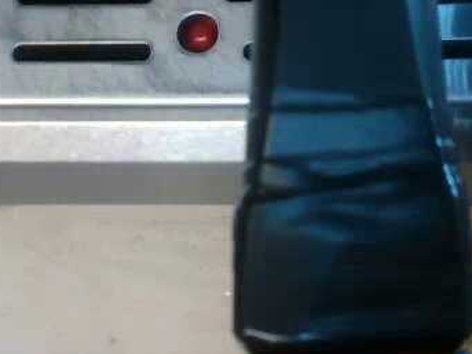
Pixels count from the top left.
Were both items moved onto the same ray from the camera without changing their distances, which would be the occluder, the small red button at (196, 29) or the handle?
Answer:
the handle
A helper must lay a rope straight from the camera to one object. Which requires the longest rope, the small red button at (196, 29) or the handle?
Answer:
the small red button
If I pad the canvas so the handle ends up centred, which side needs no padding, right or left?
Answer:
left
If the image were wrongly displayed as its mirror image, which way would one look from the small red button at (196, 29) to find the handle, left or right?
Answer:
left
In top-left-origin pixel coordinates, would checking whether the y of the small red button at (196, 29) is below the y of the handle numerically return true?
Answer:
yes
